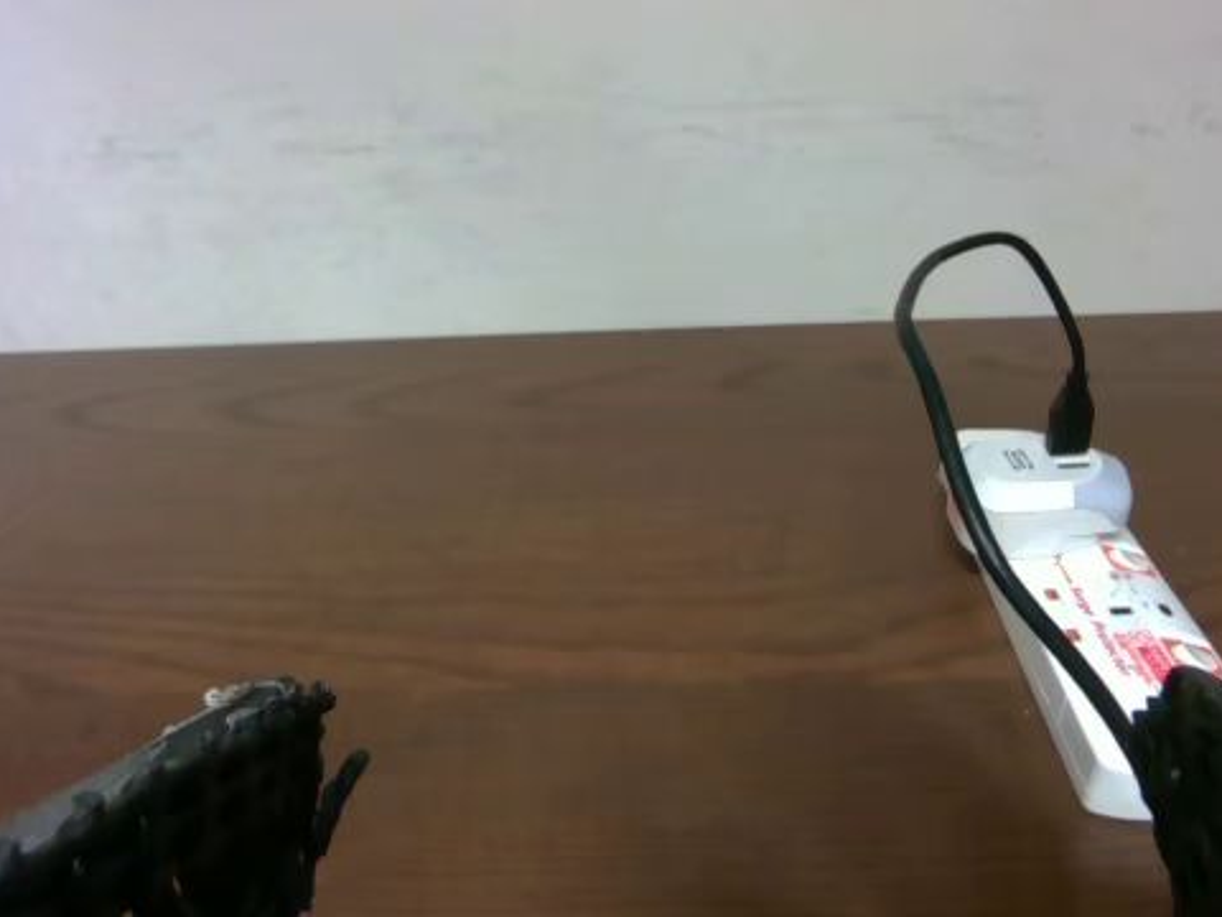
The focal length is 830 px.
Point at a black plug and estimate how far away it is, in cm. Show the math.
Location: (1070, 421)
Opposite edges: (1070, 373), (1070, 454)
Size in the image = 454 - 373 = 81 px
True size ≈ 3.4 cm
Distance from the camera = focal length * true size / size in the image = 830 * 3.4 / 81 = 34.8 cm
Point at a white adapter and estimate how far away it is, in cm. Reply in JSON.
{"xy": [1055, 497], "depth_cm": 32.3}
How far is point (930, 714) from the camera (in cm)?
30.5
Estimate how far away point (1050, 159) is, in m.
0.551
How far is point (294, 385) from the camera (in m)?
0.569
